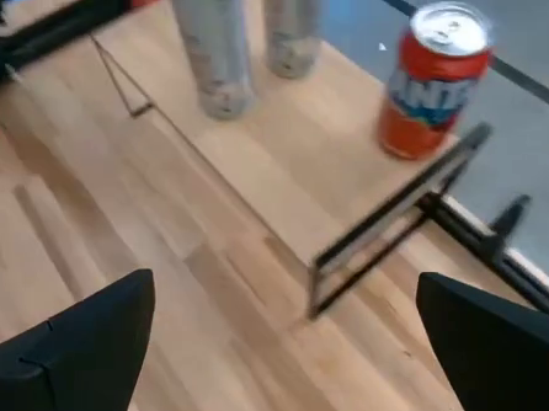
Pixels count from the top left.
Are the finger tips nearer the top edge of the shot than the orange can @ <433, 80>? No.
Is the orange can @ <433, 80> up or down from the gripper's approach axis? Up.
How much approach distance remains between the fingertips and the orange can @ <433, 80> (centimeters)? 19.9 centimeters.
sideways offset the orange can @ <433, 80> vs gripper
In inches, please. Right by 4.4 inches.
